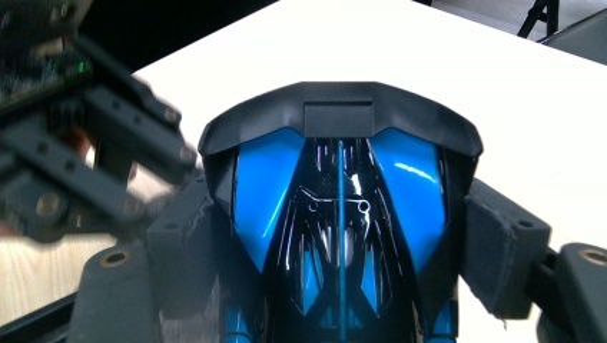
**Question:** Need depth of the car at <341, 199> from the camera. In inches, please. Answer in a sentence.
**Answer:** The camera is 2.9 in from the car at <341, 199>.

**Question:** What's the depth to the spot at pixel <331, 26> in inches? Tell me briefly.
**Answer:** Somewhere near 17.1 in.

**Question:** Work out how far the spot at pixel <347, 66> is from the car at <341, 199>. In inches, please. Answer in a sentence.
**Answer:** I get 12.9 in.

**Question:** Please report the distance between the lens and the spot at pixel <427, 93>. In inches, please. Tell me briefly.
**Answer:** 12.5 in from the camera.

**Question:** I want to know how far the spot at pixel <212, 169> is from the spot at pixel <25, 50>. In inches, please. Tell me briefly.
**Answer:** Roughly 4.0 in in a straight line.

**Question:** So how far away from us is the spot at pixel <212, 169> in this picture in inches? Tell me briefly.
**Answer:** Approximately 3.0 in.

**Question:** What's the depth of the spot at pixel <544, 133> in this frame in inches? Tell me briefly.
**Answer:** 10.4 in or so.

